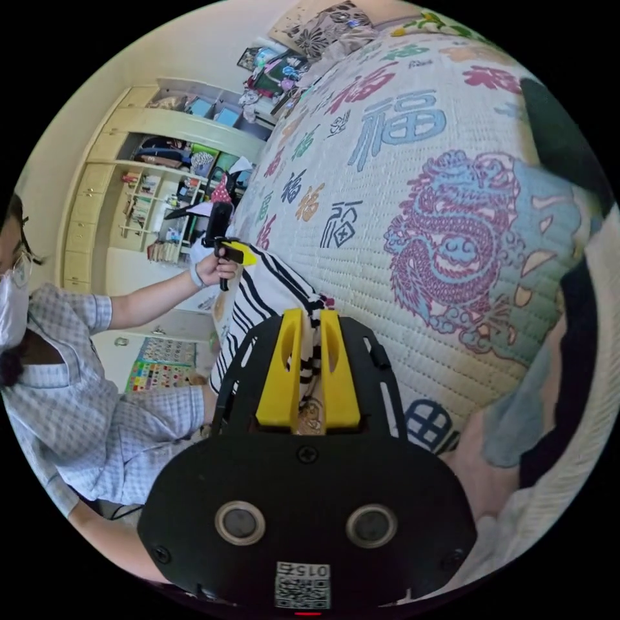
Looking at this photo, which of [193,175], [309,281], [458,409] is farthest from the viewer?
[193,175]

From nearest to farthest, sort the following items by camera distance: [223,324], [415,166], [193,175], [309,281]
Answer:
1. [415,166]
2. [309,281]
3. [223,324]
4. [193,175]

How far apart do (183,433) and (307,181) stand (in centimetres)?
67.5

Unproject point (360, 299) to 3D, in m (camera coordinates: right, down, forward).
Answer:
(0.041, -0.013, 0.152)

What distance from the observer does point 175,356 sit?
1.59 metres

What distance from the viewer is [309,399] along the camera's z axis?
18.4 cm

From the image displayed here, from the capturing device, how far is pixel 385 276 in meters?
0.13

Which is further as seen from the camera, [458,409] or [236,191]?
[236,191]

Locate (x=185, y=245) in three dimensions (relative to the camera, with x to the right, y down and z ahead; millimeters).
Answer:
(-1642, -910, 1914)

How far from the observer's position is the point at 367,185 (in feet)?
0.51

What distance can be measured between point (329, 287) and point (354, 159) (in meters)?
0.17

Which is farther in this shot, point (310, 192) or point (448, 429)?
point (310, 192)

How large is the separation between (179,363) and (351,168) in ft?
6.78

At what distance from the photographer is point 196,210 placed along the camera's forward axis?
1.00m

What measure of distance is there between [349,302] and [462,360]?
0.338 feet

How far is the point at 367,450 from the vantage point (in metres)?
0.04

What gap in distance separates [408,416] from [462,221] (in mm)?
141

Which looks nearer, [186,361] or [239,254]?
[239,254]

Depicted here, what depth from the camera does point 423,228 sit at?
110 mm

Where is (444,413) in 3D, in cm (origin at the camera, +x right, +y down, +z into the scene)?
(8.6, 6.3, 8.8)

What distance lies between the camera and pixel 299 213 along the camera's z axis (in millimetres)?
253

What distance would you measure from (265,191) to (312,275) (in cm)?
42.1

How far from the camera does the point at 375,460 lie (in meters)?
0.04
